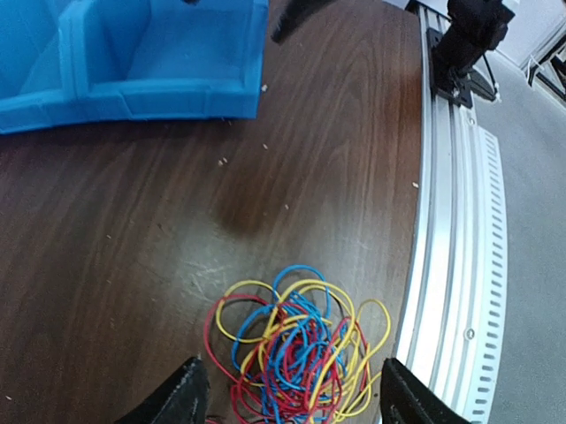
To face the blue bin at <83, 61> head-on, the hand should translate 161 mm left and 129 mm up.
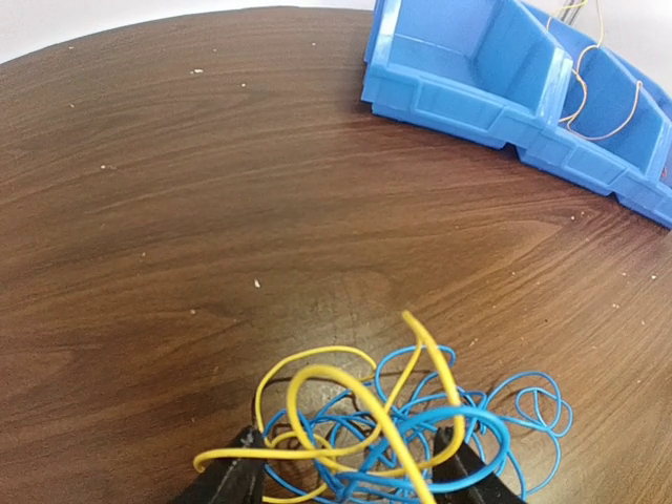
To face the blue bin at <467, 68> head-on, the hand should translate 149 mm right and 151 mm up.
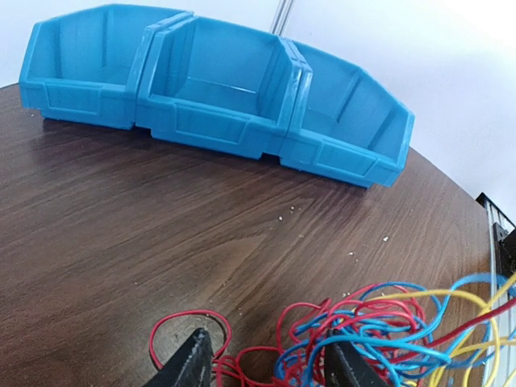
To face the blue three-compartment bin at <215, 85> head-on, the hand should translate 89 mm left and 91 mm up.
